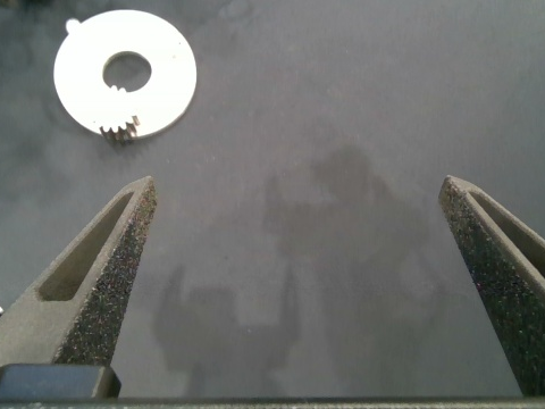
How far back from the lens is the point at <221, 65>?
About 39.1 centimetres.
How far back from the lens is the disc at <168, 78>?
About 37.1 centimetres.
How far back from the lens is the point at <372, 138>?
About 39.7 centimetres.
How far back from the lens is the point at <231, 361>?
About 33.5 centimetres.
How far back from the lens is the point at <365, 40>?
About 42.0 centimetres.
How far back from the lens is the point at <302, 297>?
About 35.5 centimetres.
